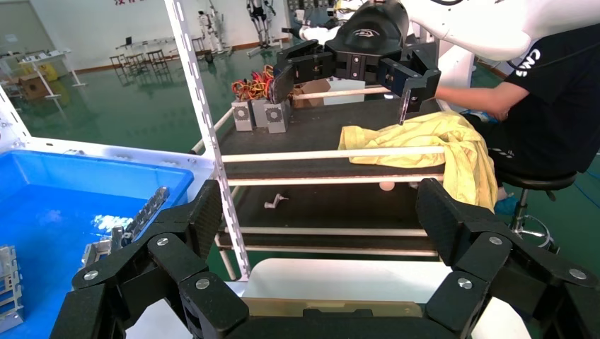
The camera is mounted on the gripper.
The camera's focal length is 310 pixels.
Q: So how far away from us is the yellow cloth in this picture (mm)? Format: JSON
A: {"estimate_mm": 1091}
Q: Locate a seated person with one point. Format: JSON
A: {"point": [552, 106]}
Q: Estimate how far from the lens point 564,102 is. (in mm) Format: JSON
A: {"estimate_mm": 1030}
